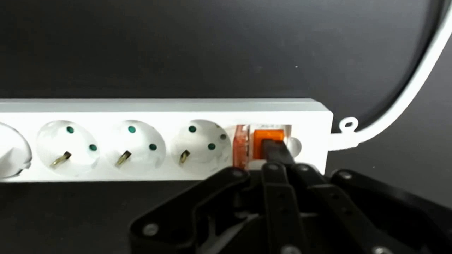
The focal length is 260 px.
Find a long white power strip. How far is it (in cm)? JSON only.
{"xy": [69, 138], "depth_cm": 18.0}
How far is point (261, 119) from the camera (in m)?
0.165
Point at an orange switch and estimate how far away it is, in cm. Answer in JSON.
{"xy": [262, 134], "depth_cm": 16.7}
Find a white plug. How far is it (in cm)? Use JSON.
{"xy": [15, 146], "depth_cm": 16.9}
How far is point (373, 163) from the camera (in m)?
0.224
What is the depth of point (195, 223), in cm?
9.2
